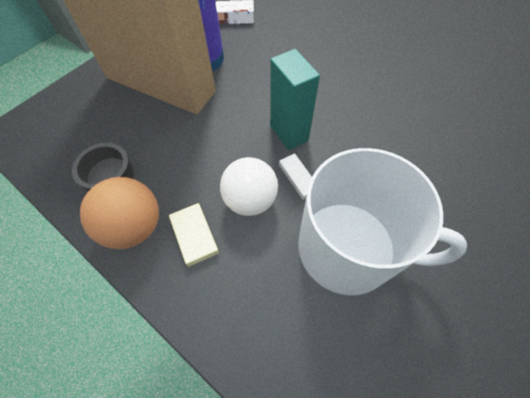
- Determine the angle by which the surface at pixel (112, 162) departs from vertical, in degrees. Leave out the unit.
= 89
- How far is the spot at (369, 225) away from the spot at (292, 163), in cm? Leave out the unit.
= 10.3
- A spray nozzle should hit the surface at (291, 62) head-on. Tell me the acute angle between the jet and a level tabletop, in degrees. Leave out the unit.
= 90
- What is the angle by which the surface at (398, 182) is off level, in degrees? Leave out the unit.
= 89
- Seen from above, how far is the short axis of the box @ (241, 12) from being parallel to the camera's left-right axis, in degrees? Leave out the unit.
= 89
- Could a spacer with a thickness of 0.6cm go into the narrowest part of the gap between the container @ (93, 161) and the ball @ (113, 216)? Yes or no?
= Yes.
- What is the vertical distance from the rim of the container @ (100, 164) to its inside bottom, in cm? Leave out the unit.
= 1.9
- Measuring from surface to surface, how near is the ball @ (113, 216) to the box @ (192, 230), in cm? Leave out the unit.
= 1.1
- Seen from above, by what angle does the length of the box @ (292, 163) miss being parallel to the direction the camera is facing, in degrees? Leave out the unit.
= 27
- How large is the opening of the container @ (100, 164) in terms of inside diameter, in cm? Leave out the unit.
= 4.8
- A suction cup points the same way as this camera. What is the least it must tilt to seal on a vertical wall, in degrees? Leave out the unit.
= 62
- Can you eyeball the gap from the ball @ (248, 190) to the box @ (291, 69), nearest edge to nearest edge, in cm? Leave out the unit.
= 4.9
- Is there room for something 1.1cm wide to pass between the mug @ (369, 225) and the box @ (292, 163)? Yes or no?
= Yes.
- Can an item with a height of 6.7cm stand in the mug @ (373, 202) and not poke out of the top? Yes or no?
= Yes.
